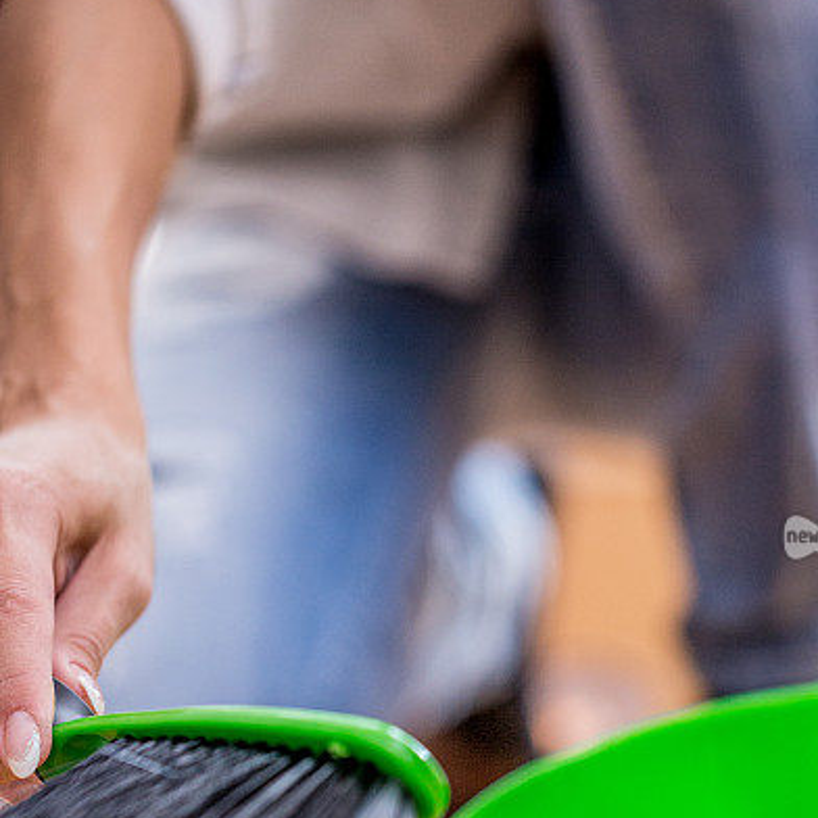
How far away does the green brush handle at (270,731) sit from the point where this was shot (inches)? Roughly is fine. 29in
